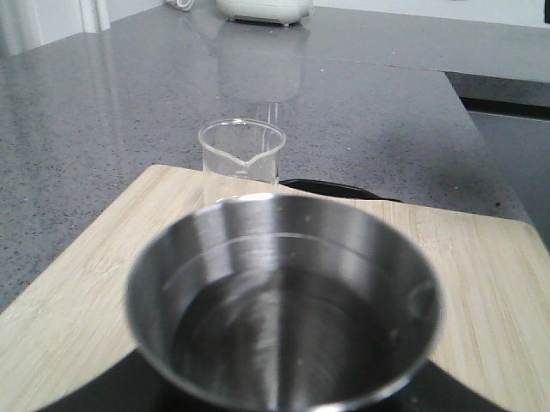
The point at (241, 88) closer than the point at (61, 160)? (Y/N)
N.
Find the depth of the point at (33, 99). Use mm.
473
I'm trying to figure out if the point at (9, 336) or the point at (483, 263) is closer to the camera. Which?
point at (9, 336)
